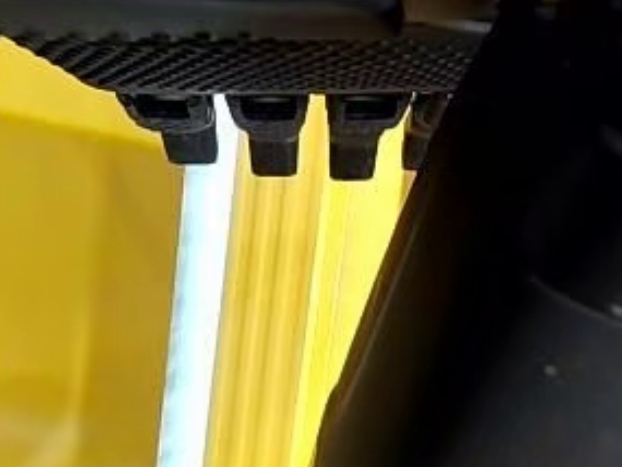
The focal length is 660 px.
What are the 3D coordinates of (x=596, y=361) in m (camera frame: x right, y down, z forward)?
(0.024, 0.011, 0.056)

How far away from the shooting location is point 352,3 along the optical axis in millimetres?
61

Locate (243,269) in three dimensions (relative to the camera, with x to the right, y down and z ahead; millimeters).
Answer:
(-30, 16, 291)

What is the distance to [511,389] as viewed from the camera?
59 millimetres

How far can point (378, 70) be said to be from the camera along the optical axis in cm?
9.0

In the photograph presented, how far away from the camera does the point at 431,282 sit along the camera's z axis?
6.2 cm

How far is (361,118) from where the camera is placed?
145mm

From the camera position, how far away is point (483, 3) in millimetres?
62

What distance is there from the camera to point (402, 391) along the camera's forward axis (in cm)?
6.4

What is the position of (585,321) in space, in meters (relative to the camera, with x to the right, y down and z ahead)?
(0.023, 0.007, 0.055)

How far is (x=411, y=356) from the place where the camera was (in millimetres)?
64

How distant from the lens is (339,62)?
87 mm
